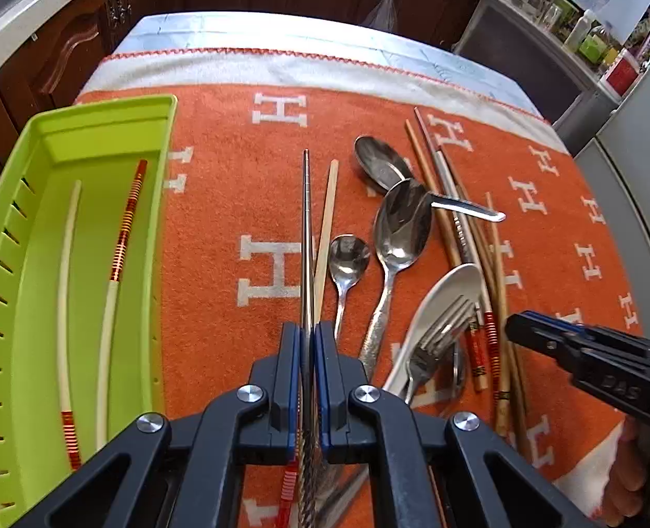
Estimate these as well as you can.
Q1. Tell me whether the spot at pixel 282,298 is closer to the camera than the spot at pixel 207,435. Answer yes or no.
A1. No.

Q2. Tell me whether the spot at pixel 406,465 is closer to the camera than the spot at pixel 561,304. Answer yes or no.
A2. Yes.

Q3. Tell me whether the spot at pixel 131,209 is closer to the camera than the spot at pixel 62,367. Answer yes or no.
A3. No.

Q4. Measure the straight-line distance from the spot at pixel 406,465 to the spot at pixel 50,411.
A4. Straight-line distance, the spot at pixel 406,465 to the spot at pixel 50,411: 178 mm.

Q5. what depth is the spot at pixel 50,411 at
A5. The spot at pixel 50,411 appears at a camera distance of 111 mm.

Q6. What is the Euclidean distance between the spot at pixel 561,304 and the spot at pixel 207,435?
A6. Going straight from the spot at pixel 561,304 to the spot at pixel 207,435 covers 302 mm.

